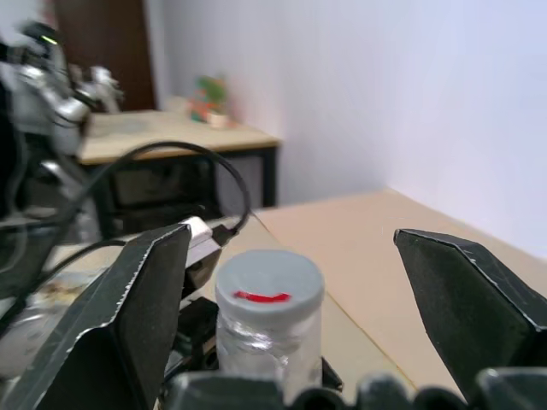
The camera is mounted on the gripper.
Does point (461, 221) lie farther from the camera than point (424, 305)? Write 1 for yes and 0 for no. -> 1
Find the distance between point (461, 221) and point (424, 305). Report lengths in centimeters. Number only. -> 74.3
Please compute the straight-line distance between point (511, 354) and point (169, 300). Report lengths in centimeters. Number only. -> 7.2
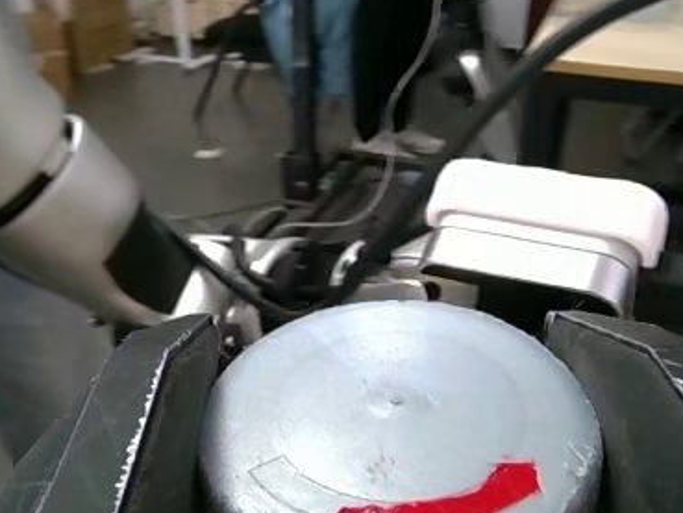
Does point (563, 247) lie farther from the camera than the lid located at (397, 456)? Write 1 for yes and 0 for no. -> 1
Find the distance between point (123, 428) and the lid located at (397, 456). Report lengths in centimeters. Number only. -> 2.9
Please compute the straight-line distance between point (480, 213) and point (532, 363). Report lengths in centimeters. Number only. -> 5.6
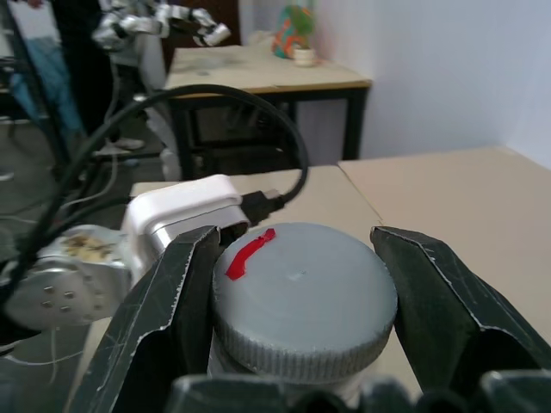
Does point (366, 213) lie farther from the camera than the lid located at (301, 296)? Write 1 for yes and 0 for no. -> 1
Find the distance between the lid located at (301, 296) and point (366, 213). Report lengths in centimeters. Number only. -> 45.8
Please compute the straight-line distance between point (449, 305) and point (442, 259). Report lengths in centimeters. Number only. -> 1.1
